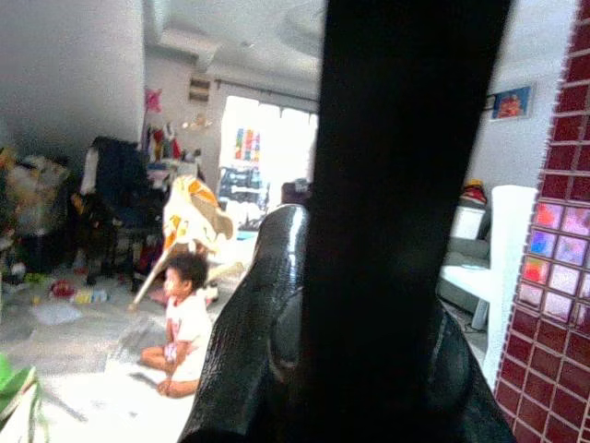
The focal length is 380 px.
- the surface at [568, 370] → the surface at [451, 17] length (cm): 75
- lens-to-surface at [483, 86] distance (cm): 5
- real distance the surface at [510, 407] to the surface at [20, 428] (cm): 107
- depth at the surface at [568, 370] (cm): 61
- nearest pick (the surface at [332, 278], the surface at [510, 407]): surface at [332, 278]
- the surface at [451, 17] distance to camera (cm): 5
